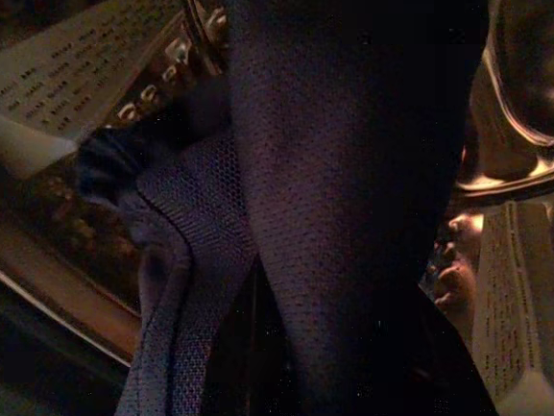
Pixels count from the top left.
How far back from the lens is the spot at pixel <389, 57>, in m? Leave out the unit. 0.074
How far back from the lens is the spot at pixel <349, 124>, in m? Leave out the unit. 0.073
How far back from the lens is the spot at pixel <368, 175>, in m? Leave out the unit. 0.074
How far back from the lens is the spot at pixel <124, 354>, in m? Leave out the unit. 0.214
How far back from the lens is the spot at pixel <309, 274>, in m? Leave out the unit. 0.075
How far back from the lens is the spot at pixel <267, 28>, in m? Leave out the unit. 0.077
